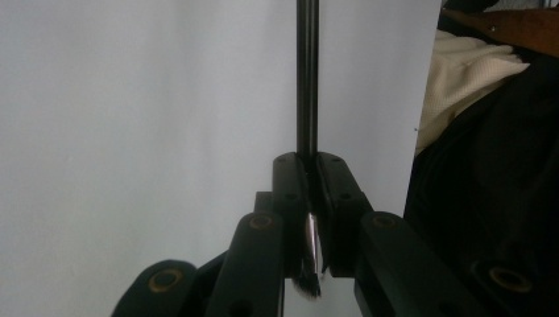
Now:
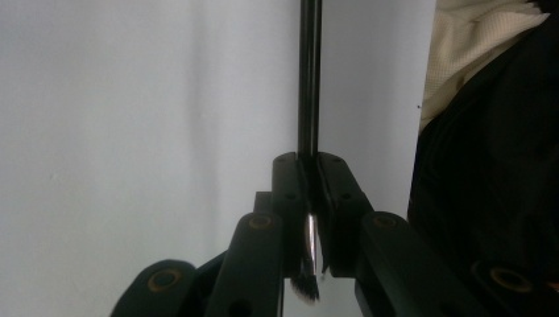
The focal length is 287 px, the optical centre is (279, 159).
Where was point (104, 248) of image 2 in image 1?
[106, 233]
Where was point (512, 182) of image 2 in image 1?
[497, 210]
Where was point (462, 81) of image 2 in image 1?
[453, 115]
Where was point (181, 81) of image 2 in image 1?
[202, 82]
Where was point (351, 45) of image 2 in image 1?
[358, 68]
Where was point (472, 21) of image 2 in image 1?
[463, 64]
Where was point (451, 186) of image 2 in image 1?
[441, 212]
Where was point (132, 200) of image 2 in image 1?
[141, 187]
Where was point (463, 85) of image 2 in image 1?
[454, 118]
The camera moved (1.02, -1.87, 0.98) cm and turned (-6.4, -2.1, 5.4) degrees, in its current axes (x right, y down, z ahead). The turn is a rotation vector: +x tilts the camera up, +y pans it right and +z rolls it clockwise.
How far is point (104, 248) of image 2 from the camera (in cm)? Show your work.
Match in image 1: (106, 233)
Lens distortion: small
Without the rotation = (106, 233) rotated by (6.4, 2.1, -5.4) degrees = (130, 213)
Disparity in y = 213 - 248 = -35 px
Pixels from centre = 213 - 159 = 54 px
Depth = (focal length * move down - pixels from centre * move ahead) / disparity = (287 * (-1.87) - 54 * 0.98) / (-35) = (-536.69 - 52.92) / (-35) = -589.61 / (-35) = 16.8 cm
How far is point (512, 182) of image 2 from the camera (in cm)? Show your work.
Match in image 1: (497, 210)
Lens distortion: small
Without the rotation = (497, 210) rotated by (6.4, 2.1, -5.4) degrees = (514, 157)
Disparity in y = 157 - 182 = -25 px
Pixels from centre = 157 - 159 = -2 px
Depth = (focal length * move down - pixels from centre * move ahead) / disparity = (287 * (-1.87) - (-2) * 0.98) / (-25) = (-536.69 - (-1.96)) / (-25) = -534.73 / (-25) = 21.4 cm
